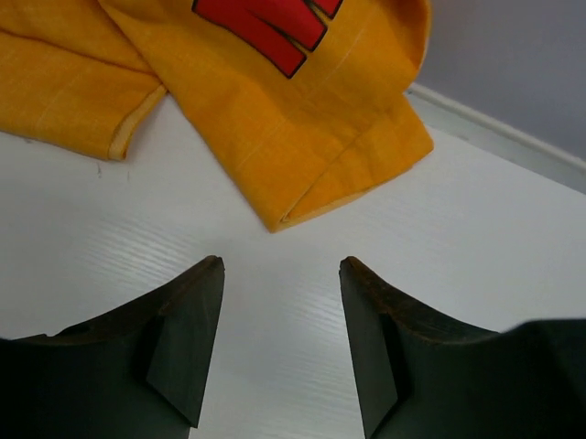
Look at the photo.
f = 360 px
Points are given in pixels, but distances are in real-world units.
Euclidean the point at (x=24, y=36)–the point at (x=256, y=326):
25.2 cm
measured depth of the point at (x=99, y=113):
23.3 cm
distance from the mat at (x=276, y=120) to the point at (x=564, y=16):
18.8 cm
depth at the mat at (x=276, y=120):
25.3 cm
